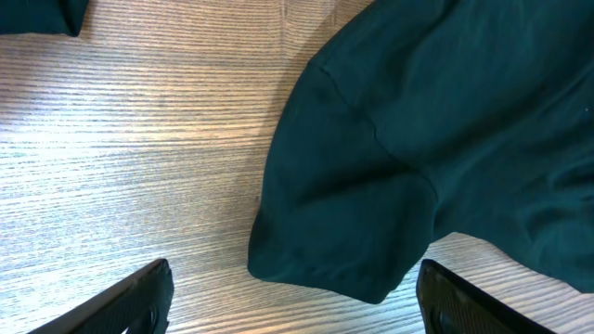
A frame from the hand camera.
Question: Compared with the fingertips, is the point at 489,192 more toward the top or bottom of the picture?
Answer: top

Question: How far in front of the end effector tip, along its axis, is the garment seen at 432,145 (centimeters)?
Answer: 16.1 cm

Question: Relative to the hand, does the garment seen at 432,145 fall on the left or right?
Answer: right

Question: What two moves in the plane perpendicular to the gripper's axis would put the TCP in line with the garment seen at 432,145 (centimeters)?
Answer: right by 11.2 cm / down by 2.0 cm

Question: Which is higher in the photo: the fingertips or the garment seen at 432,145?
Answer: the garment seen at 432,145

